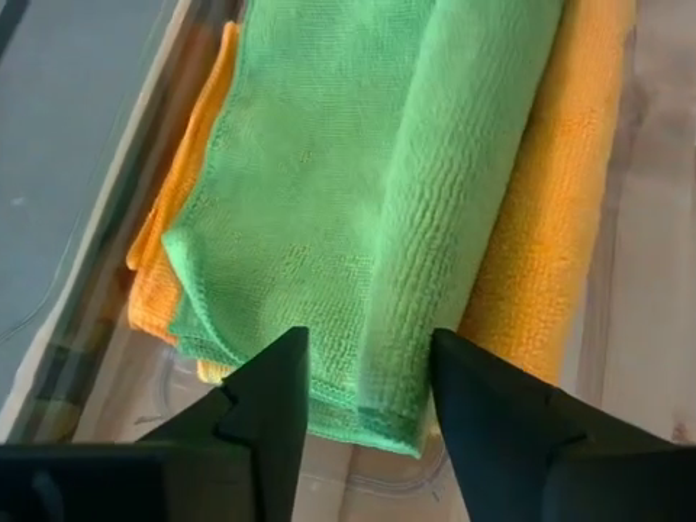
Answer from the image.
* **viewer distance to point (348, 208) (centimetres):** 18.4
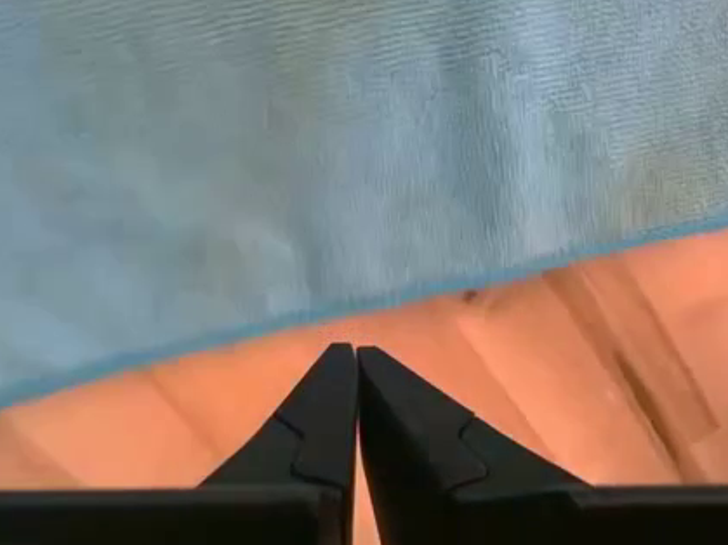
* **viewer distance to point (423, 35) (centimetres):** 16.4
